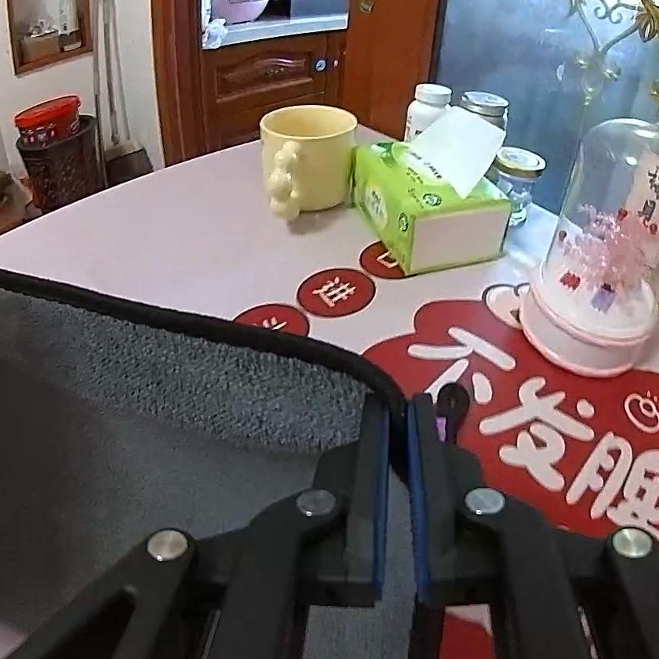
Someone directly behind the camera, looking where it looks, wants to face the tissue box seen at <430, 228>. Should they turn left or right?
Right

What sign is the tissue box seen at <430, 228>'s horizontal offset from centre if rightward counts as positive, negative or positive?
Positive

